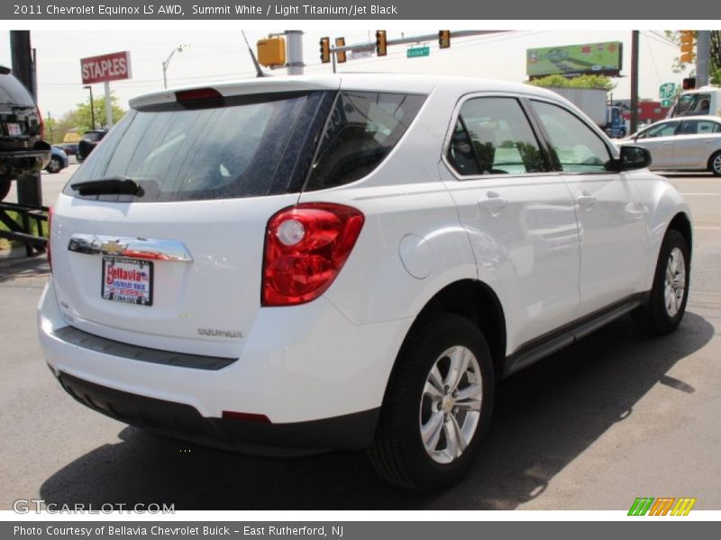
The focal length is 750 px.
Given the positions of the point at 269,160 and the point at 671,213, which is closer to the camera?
the point at 269,160

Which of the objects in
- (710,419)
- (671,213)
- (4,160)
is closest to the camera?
(710,419)

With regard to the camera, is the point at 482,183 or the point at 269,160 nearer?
the point at 269,160

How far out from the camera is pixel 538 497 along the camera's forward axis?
319 cm

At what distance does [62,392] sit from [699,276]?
5.90 meters

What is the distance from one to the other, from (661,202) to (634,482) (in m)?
2.42

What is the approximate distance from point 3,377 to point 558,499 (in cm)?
367

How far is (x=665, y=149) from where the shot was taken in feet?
63.4

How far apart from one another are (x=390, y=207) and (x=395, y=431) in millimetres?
872

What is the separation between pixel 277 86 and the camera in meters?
3.03

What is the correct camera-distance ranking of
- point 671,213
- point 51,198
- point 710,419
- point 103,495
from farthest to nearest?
point 51,198 > point 671,213 > point 710,419 > point 103,495

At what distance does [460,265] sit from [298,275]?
0.80m

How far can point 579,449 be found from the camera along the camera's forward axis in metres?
3.64

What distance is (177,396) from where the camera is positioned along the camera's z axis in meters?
2.74

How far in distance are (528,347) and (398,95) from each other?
1.42m

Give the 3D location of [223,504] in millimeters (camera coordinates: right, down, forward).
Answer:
(-591, 1010, 3232)

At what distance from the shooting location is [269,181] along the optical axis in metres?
2.78

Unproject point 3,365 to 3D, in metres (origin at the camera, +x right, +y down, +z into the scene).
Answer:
(-2.48, 0.66, 5.20)

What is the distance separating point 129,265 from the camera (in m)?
2.99

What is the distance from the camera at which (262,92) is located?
305 cm

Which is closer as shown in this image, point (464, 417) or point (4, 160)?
point (464, 417)

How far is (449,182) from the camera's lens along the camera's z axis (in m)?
3.29

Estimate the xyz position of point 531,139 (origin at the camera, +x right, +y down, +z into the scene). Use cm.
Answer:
(92, -70, 404)
